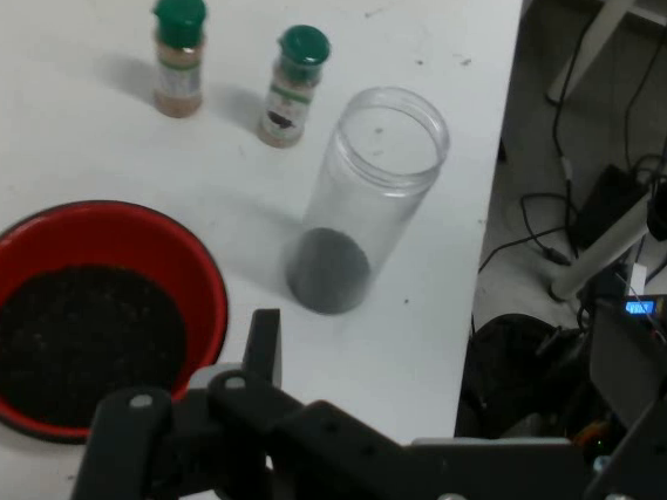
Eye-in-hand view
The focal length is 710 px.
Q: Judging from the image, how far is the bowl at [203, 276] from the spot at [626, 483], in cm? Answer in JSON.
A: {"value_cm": 37.0}
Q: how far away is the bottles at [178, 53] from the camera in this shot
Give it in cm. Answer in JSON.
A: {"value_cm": 51.3}
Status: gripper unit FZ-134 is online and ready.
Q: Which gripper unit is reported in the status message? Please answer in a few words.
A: Gripper unit FZ-134
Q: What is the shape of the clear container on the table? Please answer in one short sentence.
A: The clear container is cylindrical.
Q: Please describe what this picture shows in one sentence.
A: The picture shows a white table holding a red bowl of dark material, a clear open container with some grey material at the bottom, and small jars with green lids, with part of a black gripper in the foreground and cables on the floor to the right.
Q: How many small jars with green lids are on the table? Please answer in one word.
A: Two
